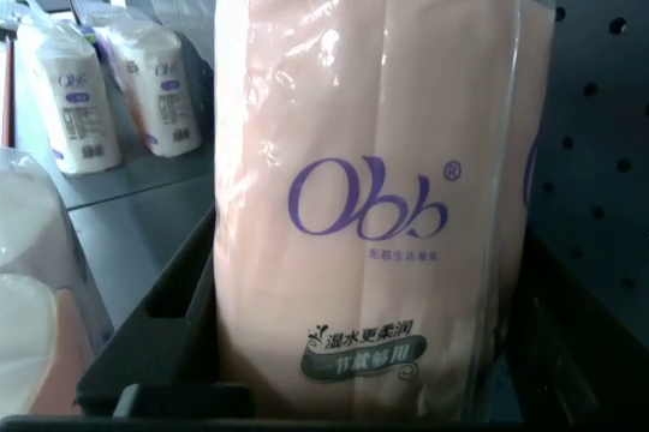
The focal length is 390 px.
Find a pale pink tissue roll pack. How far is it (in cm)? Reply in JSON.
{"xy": [380, 91], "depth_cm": 6.5}
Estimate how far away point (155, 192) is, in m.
0.521
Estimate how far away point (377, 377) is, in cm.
7.7
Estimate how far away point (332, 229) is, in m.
0.070
